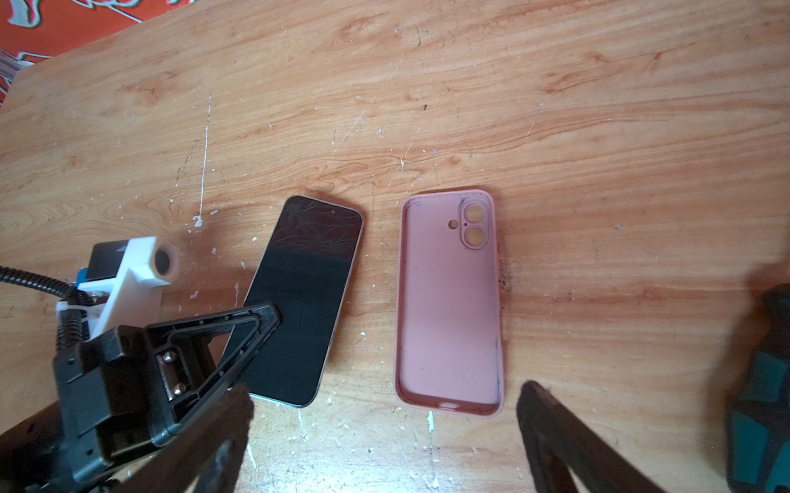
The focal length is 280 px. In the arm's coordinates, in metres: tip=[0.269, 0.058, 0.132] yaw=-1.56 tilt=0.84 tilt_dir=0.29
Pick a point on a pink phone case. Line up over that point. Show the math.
Pink phone case: at (448, 346)
Spot straight below the gripper: (431, 366)
Error right in the picture: about 0.013 m
Error up in the picture: about 0.012 m
Picture right, in the arm's axes = (cos(yaw), sin(yaw)) = (cos(-1.56), sin(-1.56)) = (0.011, -1.000)
Picture up, in the arm's axes = (-sin(yaw), cos(yaw)) = (1.000, 0.011)
Move = error right * picture right + error up * picture up = 0.013 * (0.011, -1.000) + 0.012 * (1.000, 0.011) = (0.012, -0.013) m
Goal = tip + move = (0.269, 0.058) + (0.012, -0.013) = (0.281, 0.045) m
Distance to move = sqrt(0.012^2 + (-0.013)^2) = 0.018 m
Lined up before moving (within 0.02 m)? 0.018 < 0.02, so yes
